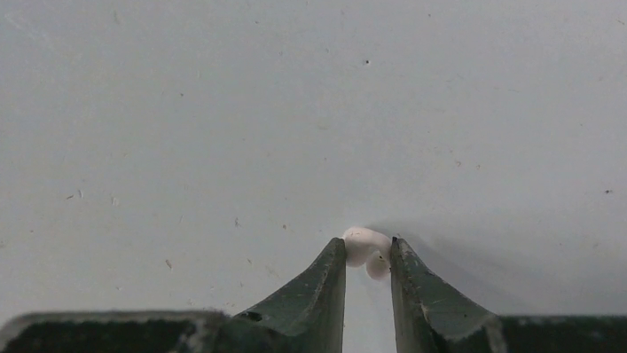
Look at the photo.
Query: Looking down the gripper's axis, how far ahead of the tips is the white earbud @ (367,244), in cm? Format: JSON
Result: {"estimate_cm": 0.6}
